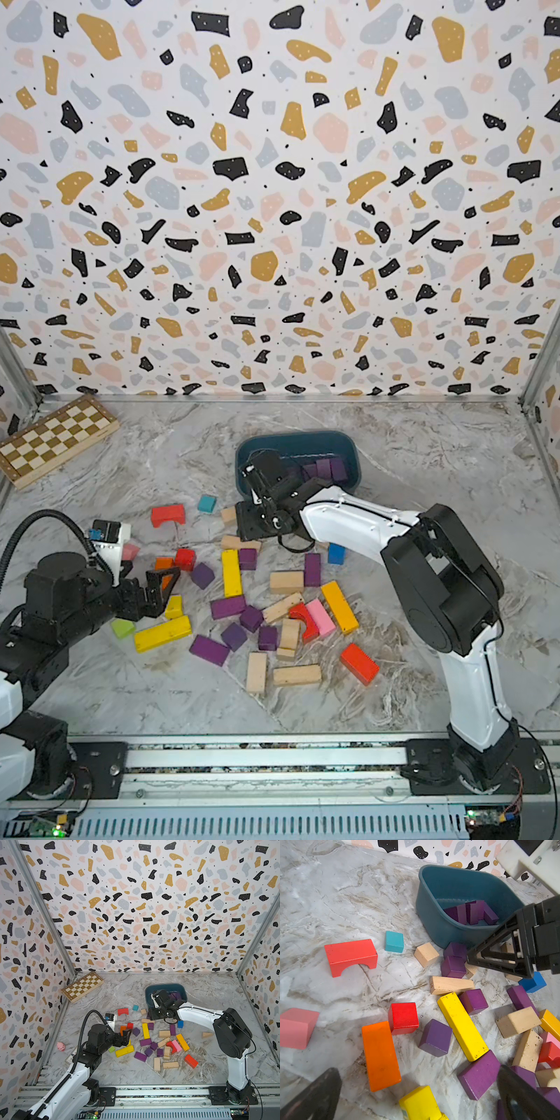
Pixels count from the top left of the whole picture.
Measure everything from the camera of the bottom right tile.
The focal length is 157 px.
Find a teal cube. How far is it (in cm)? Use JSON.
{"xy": [394, 941], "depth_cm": 24.5}
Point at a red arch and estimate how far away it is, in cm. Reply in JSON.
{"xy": [350, 956], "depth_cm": 19.3}
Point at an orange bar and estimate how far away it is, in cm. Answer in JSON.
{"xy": [381, 1055], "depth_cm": 15.6}
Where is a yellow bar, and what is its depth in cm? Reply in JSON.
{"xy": [462, 1026], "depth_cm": 21.3}
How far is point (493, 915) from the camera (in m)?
0.37
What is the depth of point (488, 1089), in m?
0.20
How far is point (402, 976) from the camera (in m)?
0.24
